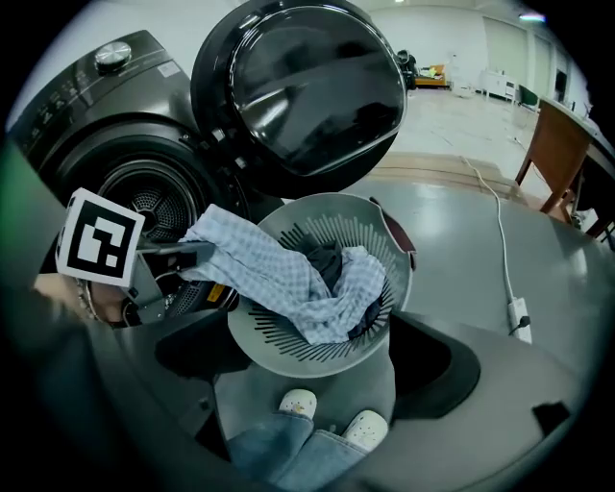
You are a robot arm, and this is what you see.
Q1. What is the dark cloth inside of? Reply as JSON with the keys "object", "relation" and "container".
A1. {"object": "dark cloth", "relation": "in", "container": "grey laundry basket"}

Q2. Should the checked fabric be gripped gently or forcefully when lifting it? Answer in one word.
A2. Gently

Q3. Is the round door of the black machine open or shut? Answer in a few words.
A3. It is open.

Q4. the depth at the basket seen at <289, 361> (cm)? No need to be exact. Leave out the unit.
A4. 20

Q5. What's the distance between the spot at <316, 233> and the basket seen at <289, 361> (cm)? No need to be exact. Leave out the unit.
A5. 31

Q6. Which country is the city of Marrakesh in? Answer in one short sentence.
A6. Marrakesh is in Morocco.

